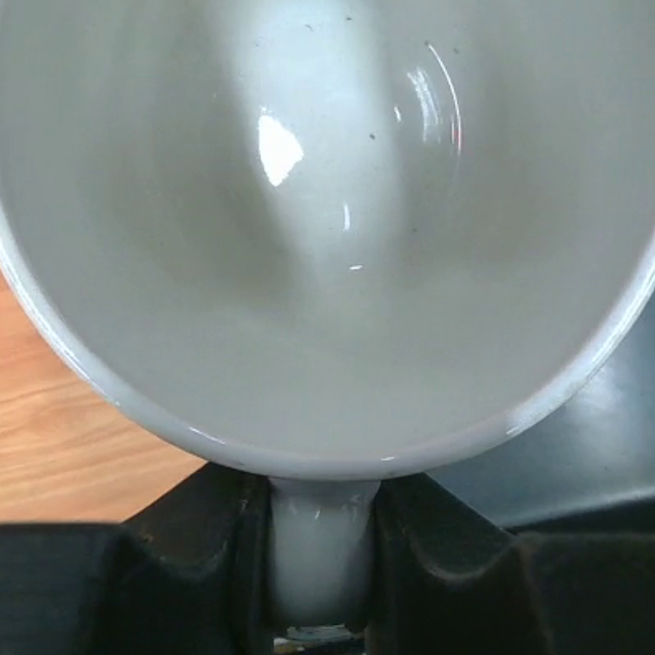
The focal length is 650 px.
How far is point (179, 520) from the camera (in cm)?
8.3
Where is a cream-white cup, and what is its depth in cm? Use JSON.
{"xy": [335, 205], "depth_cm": 14.4}
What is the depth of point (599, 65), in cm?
9.2
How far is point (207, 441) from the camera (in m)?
0.083
